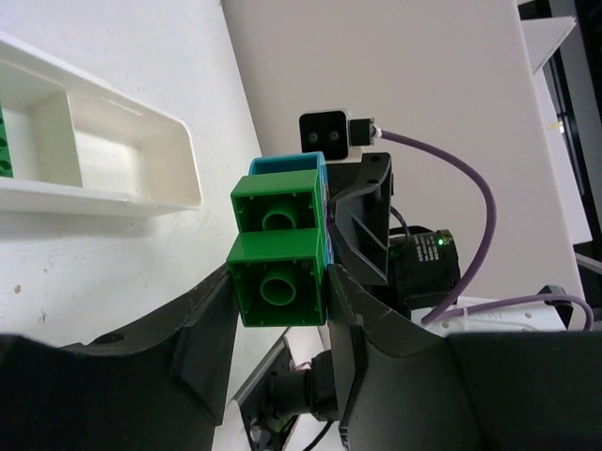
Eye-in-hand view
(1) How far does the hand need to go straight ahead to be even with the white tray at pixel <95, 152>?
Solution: Roughly 0.188 m.
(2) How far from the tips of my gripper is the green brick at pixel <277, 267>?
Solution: Roughly 0.021 m.
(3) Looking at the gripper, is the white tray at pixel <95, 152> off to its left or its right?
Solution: Left.
